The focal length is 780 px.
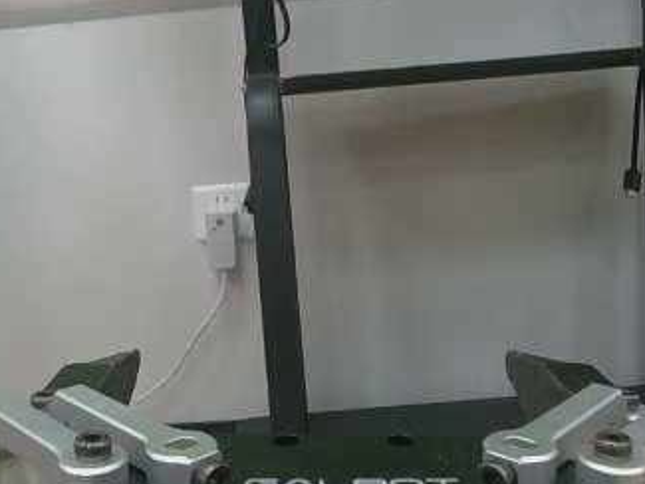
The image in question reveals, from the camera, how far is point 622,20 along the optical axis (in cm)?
110.7

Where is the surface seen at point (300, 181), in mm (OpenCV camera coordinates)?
(-33, -91, 1155)

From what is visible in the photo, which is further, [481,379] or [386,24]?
[481,379]

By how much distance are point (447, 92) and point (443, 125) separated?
1.96 inches

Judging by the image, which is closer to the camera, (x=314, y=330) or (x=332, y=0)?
(x=332, y=0)

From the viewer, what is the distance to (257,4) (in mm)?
958

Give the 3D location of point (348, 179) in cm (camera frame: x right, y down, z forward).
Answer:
(3.7, -9.4, 115.4)

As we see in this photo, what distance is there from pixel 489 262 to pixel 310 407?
13.94 inches

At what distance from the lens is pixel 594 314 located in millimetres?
1202

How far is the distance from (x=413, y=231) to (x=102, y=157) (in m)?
0.479

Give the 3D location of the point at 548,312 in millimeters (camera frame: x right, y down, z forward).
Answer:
(341, 105, 1200)

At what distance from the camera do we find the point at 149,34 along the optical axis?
3.624ft

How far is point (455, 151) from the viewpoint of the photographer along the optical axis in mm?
1145

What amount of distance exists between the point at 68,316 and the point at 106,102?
0.340 meters

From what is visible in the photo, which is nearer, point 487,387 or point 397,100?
point 397,100

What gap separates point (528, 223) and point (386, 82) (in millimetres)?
447

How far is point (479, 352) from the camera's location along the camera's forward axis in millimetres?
1214

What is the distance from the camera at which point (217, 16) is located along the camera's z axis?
1100mm

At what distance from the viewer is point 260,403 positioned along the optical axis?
48.23 inches

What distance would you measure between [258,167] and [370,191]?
319mm

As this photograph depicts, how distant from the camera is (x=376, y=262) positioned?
1.183 metres
